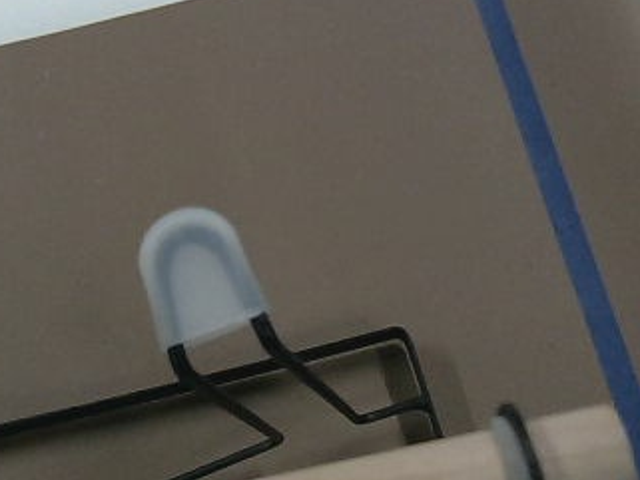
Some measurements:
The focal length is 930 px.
the point at (88, 255) z-depth: 347 mm
depth of the point at (280, 184): 351 mm
the point at (399, 333) ↔ the point at (473, 355) distance: 29 mm
the point at (435, 240) depth (from camera): 339 mm
the point at (473, 355) z distance from camera: 323 mm
the point at (78, 188) range from camera: 357 mm
the point at (399, 333) observed depth: 315 mm
